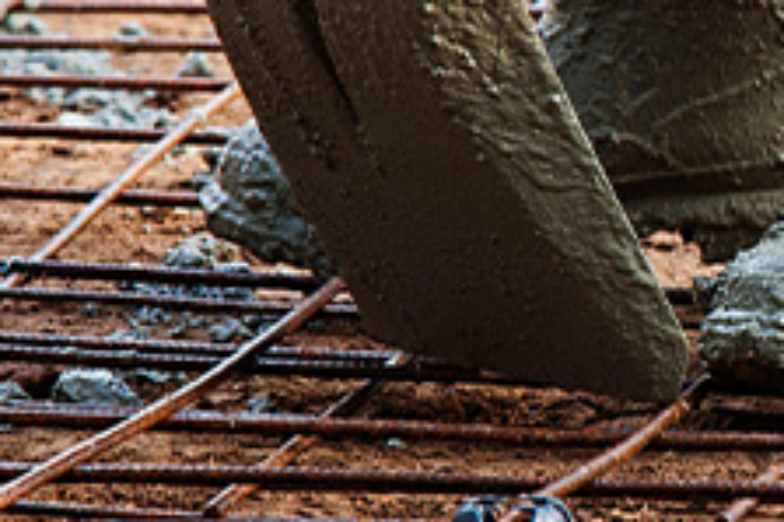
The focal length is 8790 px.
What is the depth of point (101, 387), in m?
4.434
